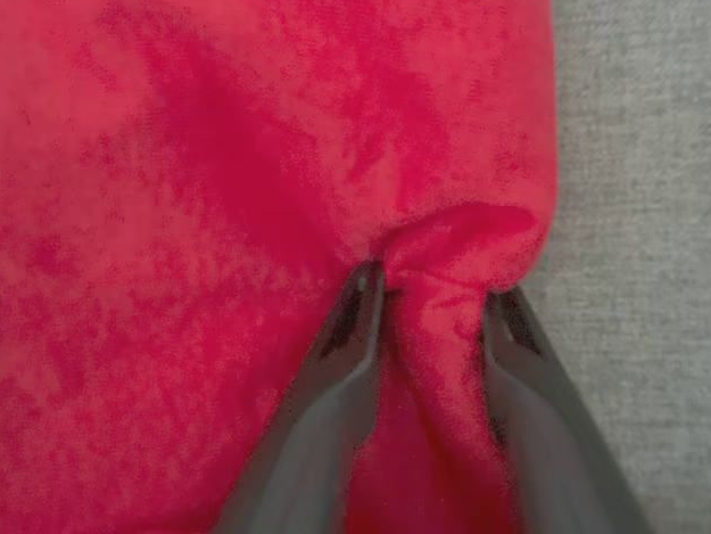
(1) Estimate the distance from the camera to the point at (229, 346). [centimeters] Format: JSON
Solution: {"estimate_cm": 10.3}
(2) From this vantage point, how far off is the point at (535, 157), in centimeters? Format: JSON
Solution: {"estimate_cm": 8.8}
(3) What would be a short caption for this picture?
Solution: Gripper pinching red fabric
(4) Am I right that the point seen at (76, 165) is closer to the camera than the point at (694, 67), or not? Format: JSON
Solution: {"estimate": false}
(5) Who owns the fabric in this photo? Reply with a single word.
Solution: Unknown
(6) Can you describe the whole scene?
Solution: Two dark grey gripper fingers reach up from the bottom and pinch a soft, red piece of fabric, bunching it into a fold between them. The fabric fills most of the view, and a plain grey woven-looking surface shows along the right side.
